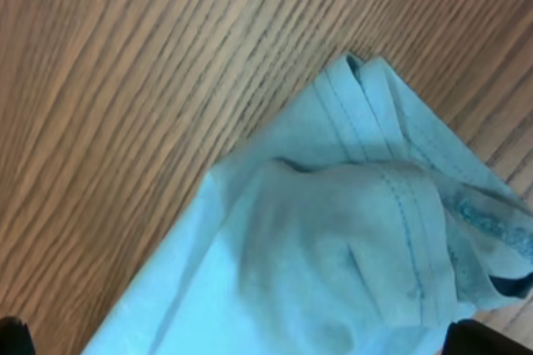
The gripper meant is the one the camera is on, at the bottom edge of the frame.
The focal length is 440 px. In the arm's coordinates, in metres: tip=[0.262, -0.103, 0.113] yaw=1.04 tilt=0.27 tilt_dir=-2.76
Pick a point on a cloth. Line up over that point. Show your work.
Cloth: at (354, 235)
Where the gripper would land: (282, 218)
Error right in the image ~ 0.027 m
Error up in the image ~ -0.003 m
Image right, in the arm's axes = (cos(yaw), sin(yaw)) = (cos(1.04), sin(1.04)) = (0.506, 0.862)
Image up, in the arm's axes = (-sin(yaw), cos(yaw)) = (-0.862, 0.506)
Move = error right * image right + error up * image up = 0.027 * (0.506, 0.862) + (-0.003) * (-0.862, 0.506) = (0.016, 0.022) m
Target = tip + move = (0.262, -0.103) + (0.016, 0.022) = (0.278, -0.081) m
Length of the move = sqrt(0.016**2 + 0.022**2) = 0.027 m
Already lined up (within 0.02 m)? 0.027 >= 0.02, so no
